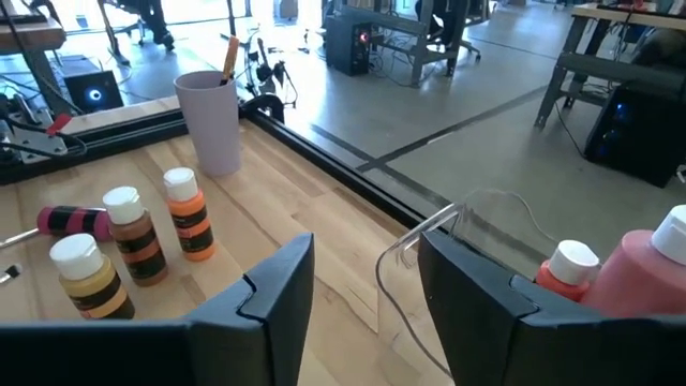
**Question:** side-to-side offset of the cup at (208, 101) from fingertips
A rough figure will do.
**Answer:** 18 centimeters to the left

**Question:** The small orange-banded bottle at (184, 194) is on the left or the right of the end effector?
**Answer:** left

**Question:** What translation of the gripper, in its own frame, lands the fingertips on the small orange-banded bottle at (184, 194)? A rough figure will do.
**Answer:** 16 centimeters to the left, 6 centimeters down, 21 centimeters forward

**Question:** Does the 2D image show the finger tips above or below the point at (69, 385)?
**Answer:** above

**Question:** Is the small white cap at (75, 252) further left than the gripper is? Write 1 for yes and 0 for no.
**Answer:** 1

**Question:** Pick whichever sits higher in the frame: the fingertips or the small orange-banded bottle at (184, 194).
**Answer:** the small orange-banded bottle at (184, 194)

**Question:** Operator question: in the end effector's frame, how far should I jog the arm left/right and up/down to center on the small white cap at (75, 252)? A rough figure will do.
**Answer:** 20 centimeters to the left, 7 centimeters down

